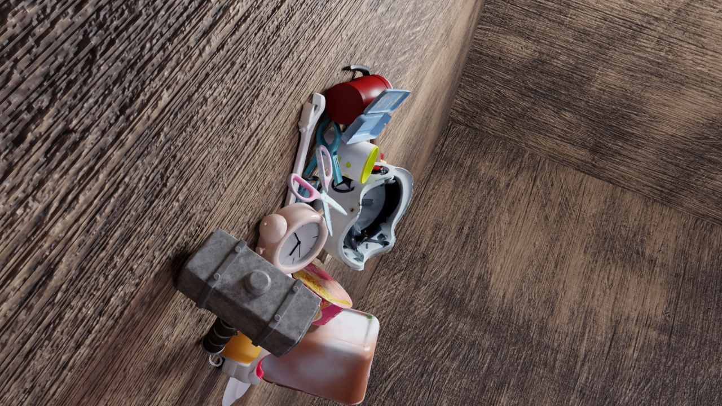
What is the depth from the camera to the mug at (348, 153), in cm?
105.7
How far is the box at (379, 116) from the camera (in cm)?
99.8
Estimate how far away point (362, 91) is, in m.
0.98
